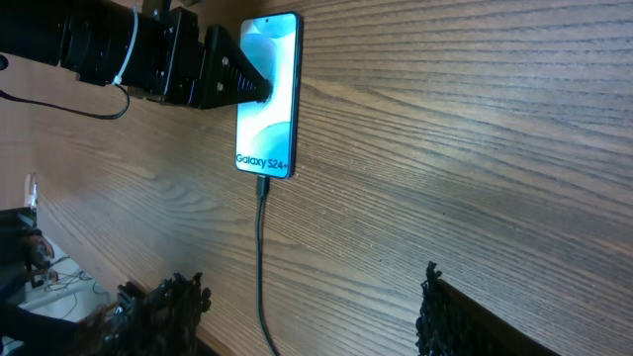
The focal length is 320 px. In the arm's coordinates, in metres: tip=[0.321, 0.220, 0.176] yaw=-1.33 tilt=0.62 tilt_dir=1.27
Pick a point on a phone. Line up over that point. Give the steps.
Phone: at (271, 34)
Where the gripper would land: (437, 195)
Error right in the image ~ -0.158 m
Error up in the image ~ 0.143 m
Image right, in the arm's axes = (cos(yaw), sin(yaw)) = (cos(-1.33), sin(-1.33)) = (0.238, -0.971)
Image up, in the arm's axes = (-sin(yaw), cos(yaw)) = (0.971, 0.238)
Move = error right * image right + error up * image up = -0.158 * (0.238, -0.971) + 0.143 * (0.971, 0.238) = (0.101, 0.187) m
Goal = tip + move = (0.321, 0.220) + (0.101, 0.187) = (0.422, 0.407) m
Distance to move = sqrt(0.101**2 + 0.187**2) = 0.213 m
Lined up before moving (within 0.02 m)? 0.213 >= 0.02, so no
